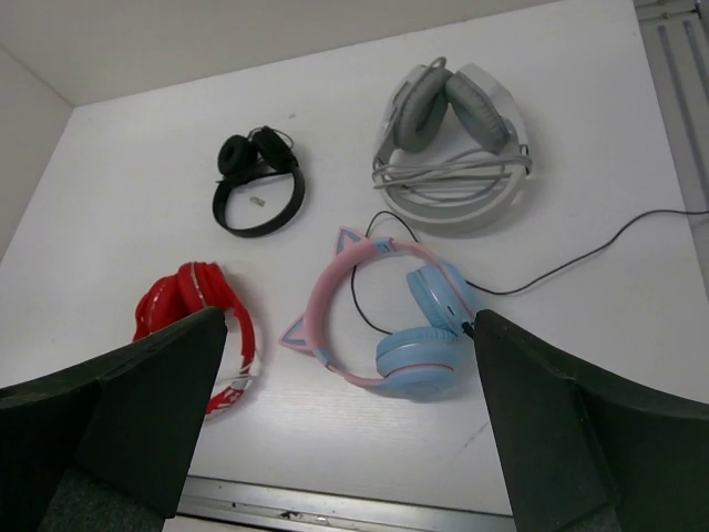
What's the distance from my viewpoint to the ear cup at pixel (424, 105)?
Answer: roughly 549 mm
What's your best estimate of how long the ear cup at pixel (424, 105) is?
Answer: roughly 106 mm
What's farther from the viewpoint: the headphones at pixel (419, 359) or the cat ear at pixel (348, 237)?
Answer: the cat ear
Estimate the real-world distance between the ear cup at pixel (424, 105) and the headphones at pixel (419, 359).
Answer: roughly 321 mm
